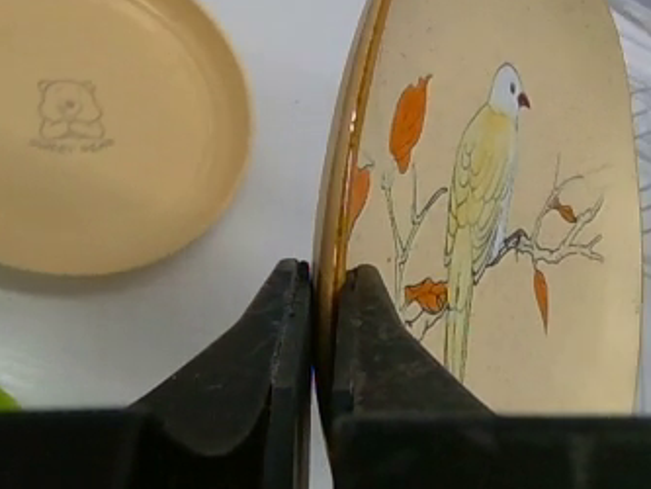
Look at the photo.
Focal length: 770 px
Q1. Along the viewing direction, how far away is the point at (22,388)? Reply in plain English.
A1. In this image, the depth of the point at (22,388) is roughly 36.8 cm.

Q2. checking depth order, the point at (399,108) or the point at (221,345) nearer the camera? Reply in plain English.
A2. From the camera's viewpoint, the closer of the point at (399,108) and the point at (221,345) is the point at (221,345).

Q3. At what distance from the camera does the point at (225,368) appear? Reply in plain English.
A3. In this image, the depth of the point at (225,368) is roughly 9.3 cm.

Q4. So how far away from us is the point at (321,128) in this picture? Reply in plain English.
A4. The camera sees the point at (321,128) at a depth of 49.0 cm.

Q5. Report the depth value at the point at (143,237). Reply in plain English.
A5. The depth of the point at (143,237) is 40.7 cm.

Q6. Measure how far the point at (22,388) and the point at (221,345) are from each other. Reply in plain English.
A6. The point at (221,345) lies at a distance from the point at (22,388) of about 30.1 cm.

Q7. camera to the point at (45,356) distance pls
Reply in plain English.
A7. Along the camera's viewing axis, the point at (45,356) is 37.7 cm out.

